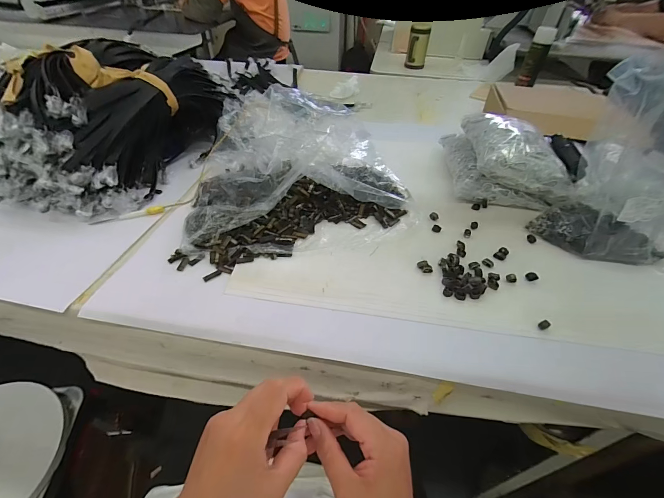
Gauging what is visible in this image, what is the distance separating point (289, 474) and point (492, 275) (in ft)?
1.360

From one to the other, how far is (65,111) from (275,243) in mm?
469

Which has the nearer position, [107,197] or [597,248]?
[597,248]

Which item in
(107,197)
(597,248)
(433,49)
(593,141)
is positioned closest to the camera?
(597,248)

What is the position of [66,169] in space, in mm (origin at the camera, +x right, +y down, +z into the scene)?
(-483, -145, 573)

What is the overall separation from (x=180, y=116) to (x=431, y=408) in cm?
81.4

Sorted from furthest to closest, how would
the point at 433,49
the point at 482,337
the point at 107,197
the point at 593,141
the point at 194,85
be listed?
the point at 433,49 → the point at 194,85 → the point at 593,141 → the point at 107,197 → the point at 482,337

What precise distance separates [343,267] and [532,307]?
29.7 cm

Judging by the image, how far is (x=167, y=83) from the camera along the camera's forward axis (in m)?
0.708

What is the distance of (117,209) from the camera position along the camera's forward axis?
2.017 feet

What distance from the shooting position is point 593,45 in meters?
1.306

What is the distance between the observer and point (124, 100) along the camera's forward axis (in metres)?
0.655

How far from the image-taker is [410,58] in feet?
4.419

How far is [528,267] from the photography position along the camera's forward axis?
531mm

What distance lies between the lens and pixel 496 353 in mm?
436

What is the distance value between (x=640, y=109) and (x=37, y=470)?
1.126 m

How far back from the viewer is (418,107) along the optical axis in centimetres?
106.4

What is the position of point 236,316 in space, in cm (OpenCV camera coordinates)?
(-13.9, 9.9, 46.1)

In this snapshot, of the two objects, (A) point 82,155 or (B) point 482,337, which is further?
(A) point 82,155

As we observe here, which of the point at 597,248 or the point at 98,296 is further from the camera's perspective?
the point at 597,248

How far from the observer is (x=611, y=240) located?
53.0cm

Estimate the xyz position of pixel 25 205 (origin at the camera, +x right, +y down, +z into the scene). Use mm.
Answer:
(-619, -88, 637)

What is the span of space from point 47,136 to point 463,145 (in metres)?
0.842
